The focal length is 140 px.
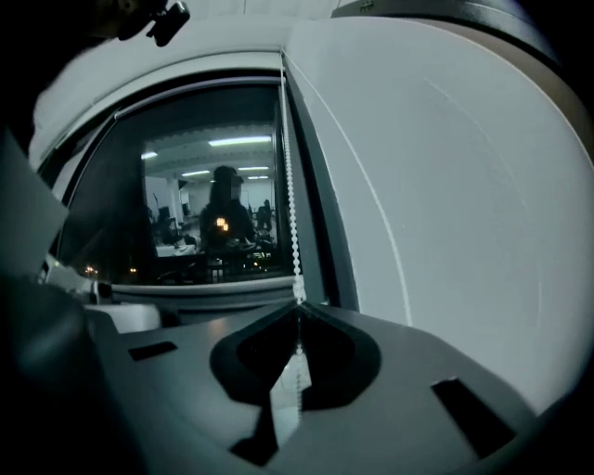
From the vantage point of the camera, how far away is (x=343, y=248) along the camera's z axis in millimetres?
202

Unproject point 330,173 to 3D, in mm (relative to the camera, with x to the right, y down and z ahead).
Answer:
(58, -109, 233)

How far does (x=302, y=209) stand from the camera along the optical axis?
23.5 cm

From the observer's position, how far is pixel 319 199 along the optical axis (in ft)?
0.728

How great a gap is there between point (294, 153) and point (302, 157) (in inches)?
0.82

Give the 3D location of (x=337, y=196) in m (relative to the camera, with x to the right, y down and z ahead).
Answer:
(0.065, -0.065, 0.221)

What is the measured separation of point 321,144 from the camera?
0.825 feet

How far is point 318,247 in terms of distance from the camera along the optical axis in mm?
219

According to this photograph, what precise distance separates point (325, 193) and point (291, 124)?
235mm

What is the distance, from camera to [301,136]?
26.8 centimetres

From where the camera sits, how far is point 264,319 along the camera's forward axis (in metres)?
0.072

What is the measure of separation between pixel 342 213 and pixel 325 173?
0.083 metres

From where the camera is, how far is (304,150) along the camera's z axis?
10.16 inches

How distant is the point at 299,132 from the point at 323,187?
168mm
